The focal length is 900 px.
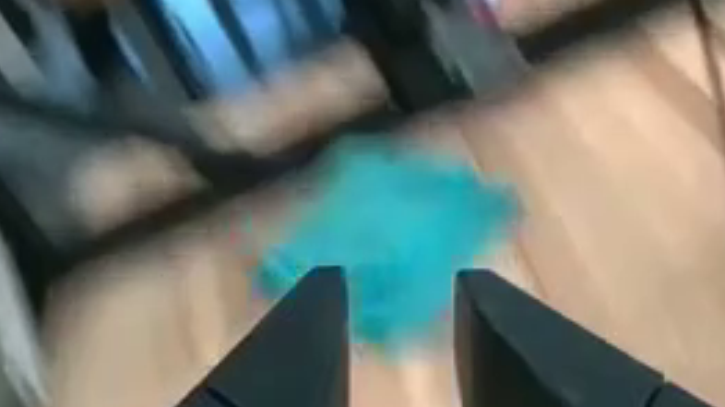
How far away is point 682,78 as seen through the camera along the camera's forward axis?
66.5cm

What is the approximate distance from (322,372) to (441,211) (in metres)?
0.565

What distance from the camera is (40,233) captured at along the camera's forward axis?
76.3 centimetres

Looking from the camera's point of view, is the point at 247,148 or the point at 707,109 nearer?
the point at 707,109

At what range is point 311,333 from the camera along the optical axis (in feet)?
0.279

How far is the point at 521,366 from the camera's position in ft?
0.276

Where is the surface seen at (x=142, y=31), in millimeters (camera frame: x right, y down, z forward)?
(-404, -315, 1625)

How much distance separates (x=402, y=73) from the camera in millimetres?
730

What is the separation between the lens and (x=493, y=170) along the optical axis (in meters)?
0.673

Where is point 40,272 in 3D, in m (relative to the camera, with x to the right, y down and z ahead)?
(-0.278, 0.059, 0.772)

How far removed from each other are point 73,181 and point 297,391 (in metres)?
0.819

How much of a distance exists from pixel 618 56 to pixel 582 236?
7.88 inches

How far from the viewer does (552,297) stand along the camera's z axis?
55.7 cm

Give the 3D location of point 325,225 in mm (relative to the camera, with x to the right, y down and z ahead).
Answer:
(-28, 16, 676)

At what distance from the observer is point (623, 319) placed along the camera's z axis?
0.522 metres

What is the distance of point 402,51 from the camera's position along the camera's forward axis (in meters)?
0.721

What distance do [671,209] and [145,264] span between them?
1.405ft

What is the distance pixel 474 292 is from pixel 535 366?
0.021m

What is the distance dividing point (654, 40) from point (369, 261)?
0.296 meters
